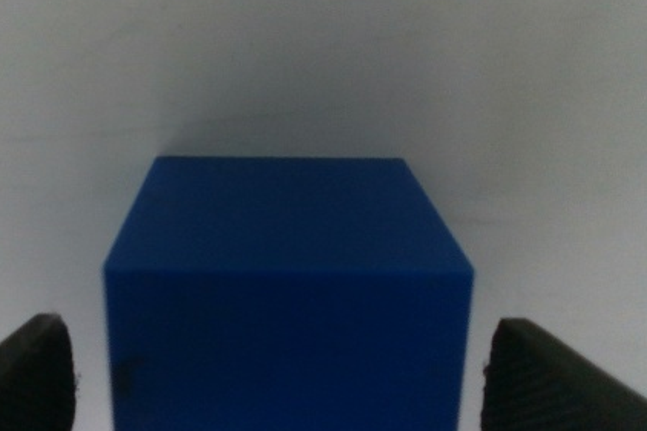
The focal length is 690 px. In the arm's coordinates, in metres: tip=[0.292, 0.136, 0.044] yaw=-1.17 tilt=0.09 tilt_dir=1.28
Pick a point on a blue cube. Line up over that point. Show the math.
Blue cube: at (289, 309)
Where the gripper would land: (280, 366)
Error right in the image ≈ 0.001 m
Error up in the image ≈ 0.016 m
Image right, in the arm's axes = (cos(yaw), sin(yaw)) = (cos(-1.17), sin(-1.17)) = (0.390, -0.921)
Image up, in the arm's axes = (-sin(yaw), cos(yaw)) = (0.921, 0.390)
Move = error right · image right + error up · image up = 0.001 · (0.390, -0.921) + 0.016 · (0.921, 0.390) = (0.015, 0.005) m
New position = tip + move = (0.292, 0.136) + (0.015, 0.005) = (0.307, 0.141) m
Distance to move = √(0.015² + 0.005²) = 0.016 m
Lined up before the move (within 0.02 m)? 0.016 < 0.02, so yes
